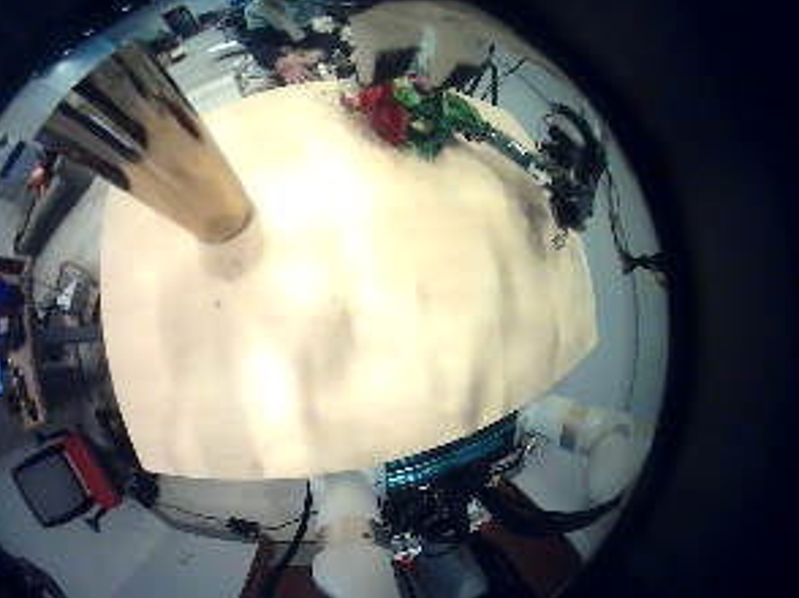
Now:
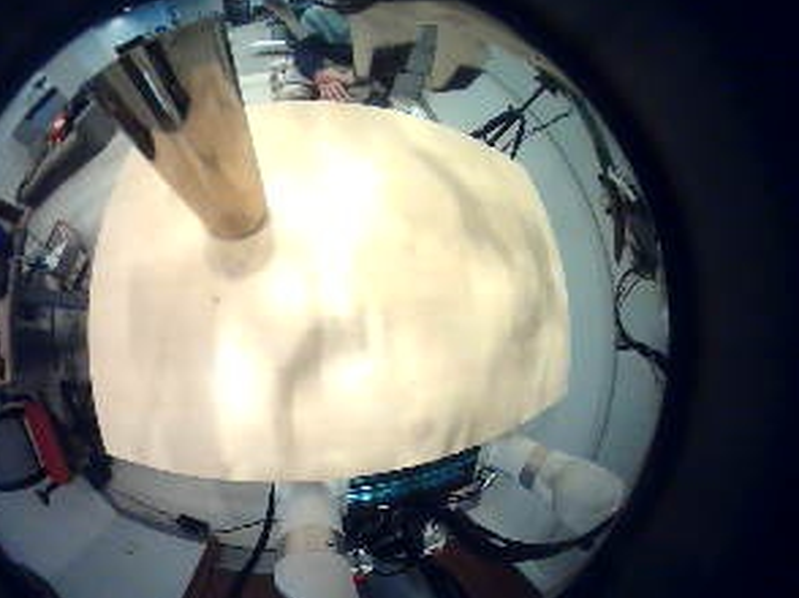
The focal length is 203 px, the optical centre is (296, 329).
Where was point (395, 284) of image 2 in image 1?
[398, 254]
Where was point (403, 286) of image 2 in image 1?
[407, 255]
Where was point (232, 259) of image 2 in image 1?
[226, 261]
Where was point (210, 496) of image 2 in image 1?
[256, 496]
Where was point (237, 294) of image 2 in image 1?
[238, 294]
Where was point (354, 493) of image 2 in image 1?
[393, 476]
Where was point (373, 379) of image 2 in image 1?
[392, 357]
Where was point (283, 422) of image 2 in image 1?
[306, 415]
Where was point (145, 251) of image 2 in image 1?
[144, 271]
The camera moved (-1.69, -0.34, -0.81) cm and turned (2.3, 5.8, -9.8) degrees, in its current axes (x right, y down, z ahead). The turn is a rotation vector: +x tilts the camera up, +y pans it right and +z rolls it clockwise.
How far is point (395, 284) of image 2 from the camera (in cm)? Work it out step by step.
Same point in image 1: (398, 254)
Lens distortion: too large to triangulate
Estimated depth: about 28.3 cm
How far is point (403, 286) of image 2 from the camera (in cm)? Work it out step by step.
Same point in image 1: (407, 255)
Lens distortion: too large to triangulate
Estimated depth: about 28.3 cm
